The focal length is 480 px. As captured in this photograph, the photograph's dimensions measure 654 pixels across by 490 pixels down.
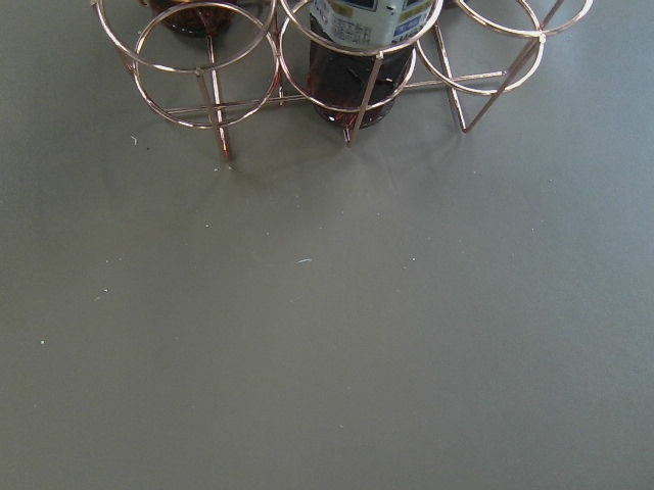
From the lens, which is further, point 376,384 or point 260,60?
point 260,60

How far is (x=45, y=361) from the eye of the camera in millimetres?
301

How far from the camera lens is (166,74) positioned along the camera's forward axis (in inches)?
13.85

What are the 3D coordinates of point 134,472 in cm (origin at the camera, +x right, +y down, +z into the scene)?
(-11.9, 13.8, 29.2)

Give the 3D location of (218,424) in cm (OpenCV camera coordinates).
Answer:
(-7.0, 11.2, 30.3)

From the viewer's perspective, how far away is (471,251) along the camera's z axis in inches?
13.47

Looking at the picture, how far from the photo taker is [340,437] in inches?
12.15

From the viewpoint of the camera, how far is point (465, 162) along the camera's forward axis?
357 mm

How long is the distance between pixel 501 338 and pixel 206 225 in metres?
0.219

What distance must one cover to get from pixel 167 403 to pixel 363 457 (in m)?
0.130

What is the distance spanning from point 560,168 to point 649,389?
0.170 meters

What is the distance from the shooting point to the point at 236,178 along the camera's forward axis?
0.339m

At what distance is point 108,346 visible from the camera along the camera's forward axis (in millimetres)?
306

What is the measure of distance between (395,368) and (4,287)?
26.3cm

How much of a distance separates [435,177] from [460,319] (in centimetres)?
10.5

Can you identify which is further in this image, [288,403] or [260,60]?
[260,60]

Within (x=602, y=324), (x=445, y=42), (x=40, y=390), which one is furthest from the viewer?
(x=445, y=42)

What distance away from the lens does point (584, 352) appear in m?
0.333

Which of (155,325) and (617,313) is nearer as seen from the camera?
(155,325)

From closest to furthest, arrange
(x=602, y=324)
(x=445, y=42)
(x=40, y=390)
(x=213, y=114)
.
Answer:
(x=213, y=114), (x=40, y=390), (x=602, y=324), (x=445, y=42)

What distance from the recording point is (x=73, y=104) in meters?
0.340

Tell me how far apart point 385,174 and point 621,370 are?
0.710 ft

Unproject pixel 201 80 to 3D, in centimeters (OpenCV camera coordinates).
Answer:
(-6.1, -8.1, 23.0)
